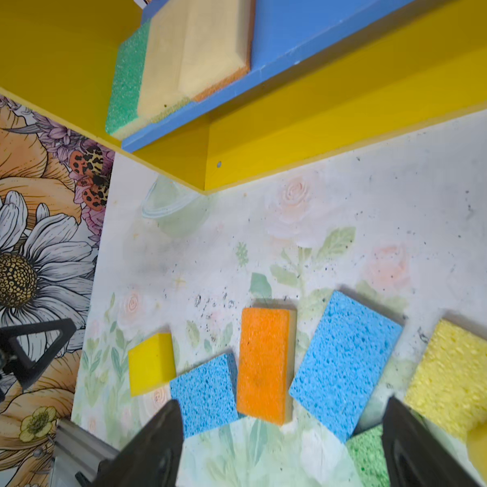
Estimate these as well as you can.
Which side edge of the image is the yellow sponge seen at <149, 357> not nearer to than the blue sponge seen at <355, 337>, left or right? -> right
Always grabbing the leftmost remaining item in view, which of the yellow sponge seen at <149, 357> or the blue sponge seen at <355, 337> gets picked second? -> the blue sponge
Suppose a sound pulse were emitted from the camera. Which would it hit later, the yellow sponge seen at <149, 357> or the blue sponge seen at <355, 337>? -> the yellow sponge
